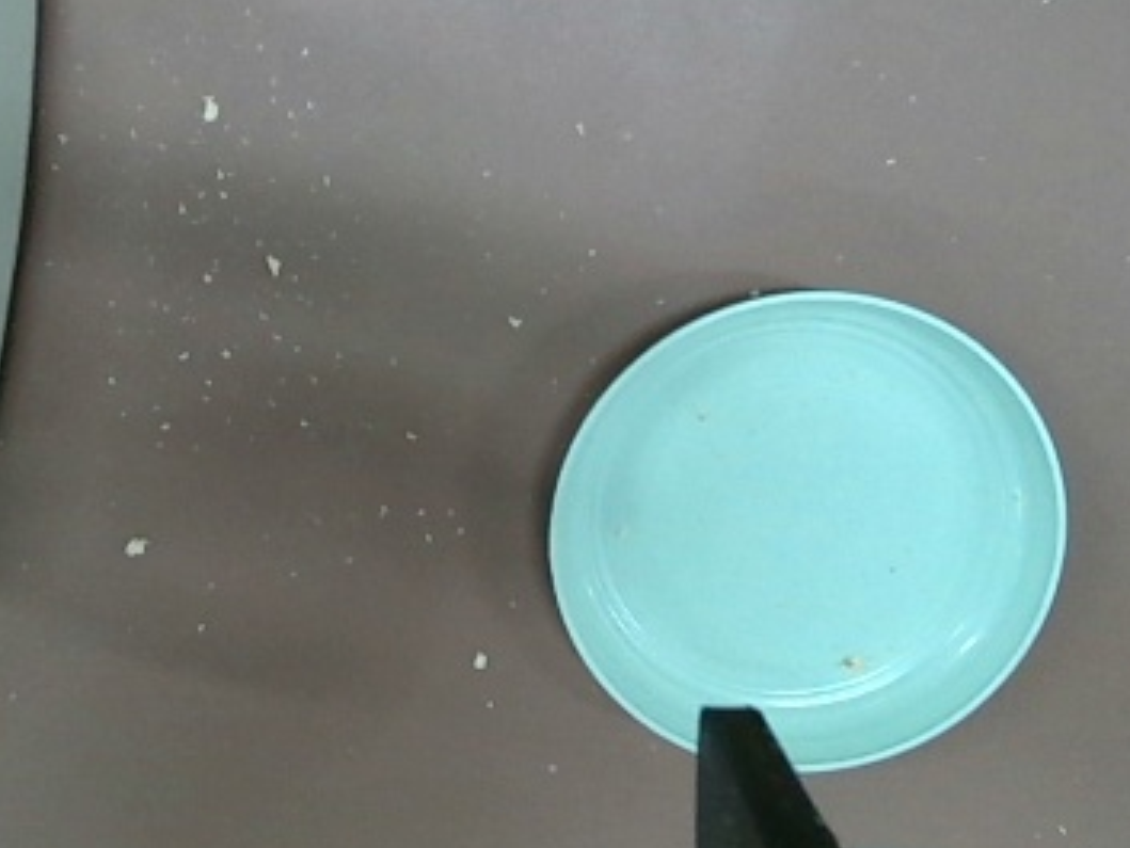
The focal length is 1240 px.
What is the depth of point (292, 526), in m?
0.51
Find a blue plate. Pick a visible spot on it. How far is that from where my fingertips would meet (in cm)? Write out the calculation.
Where the fingertips would meet: pixel (335, 732), depth ≈ 16.4 cm
Blue plate: pixel (811, 497), depth ≈ 49.5 cm
Forward = object depth - fingertip depth = 49.5 - 16.4 = 33.1 cm
Right of the fingertips ≈ 16.9 cm
Down from the fingertips ≈ 3.1 cm
Straight-line distance = sqrt(forward^2 + right^2 + down^2) = sqrt(33.1^2 + 16.9^2 + 3.1^2) = 37.3 cm
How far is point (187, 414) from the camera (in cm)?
50.6
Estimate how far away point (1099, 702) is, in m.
0.51
